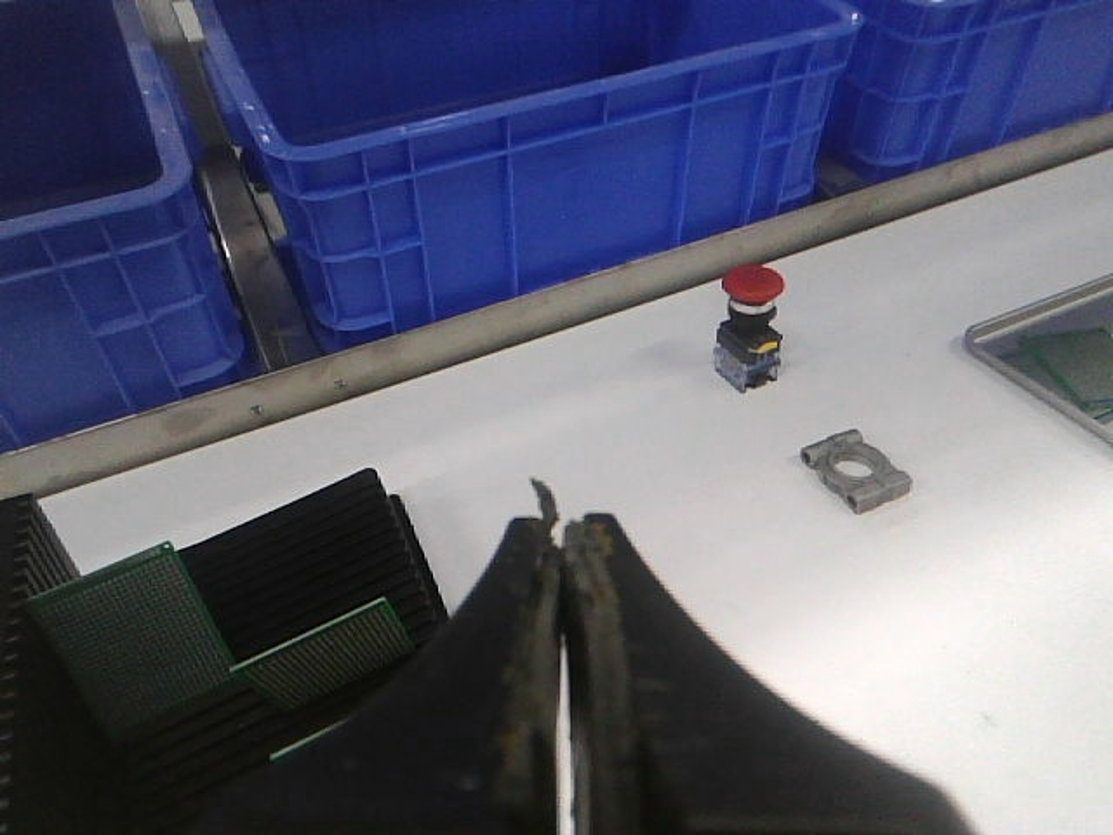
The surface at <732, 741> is 303 mm above the tabletop.
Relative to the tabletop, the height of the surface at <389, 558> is 35 mm.
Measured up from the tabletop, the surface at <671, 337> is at 0 mm.
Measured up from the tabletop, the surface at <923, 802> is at 307 mm.
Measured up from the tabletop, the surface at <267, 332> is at 43 mm.
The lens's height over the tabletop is 366 mm.
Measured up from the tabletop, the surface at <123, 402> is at 45 mm.
